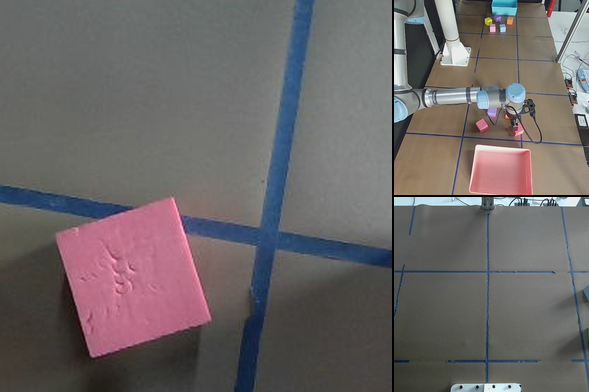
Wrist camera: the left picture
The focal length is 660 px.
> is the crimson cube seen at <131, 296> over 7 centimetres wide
no
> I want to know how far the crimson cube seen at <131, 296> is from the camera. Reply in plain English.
The estimated depth of the crimson cube seen at <131, 296> from the camera is 12.2 inches.
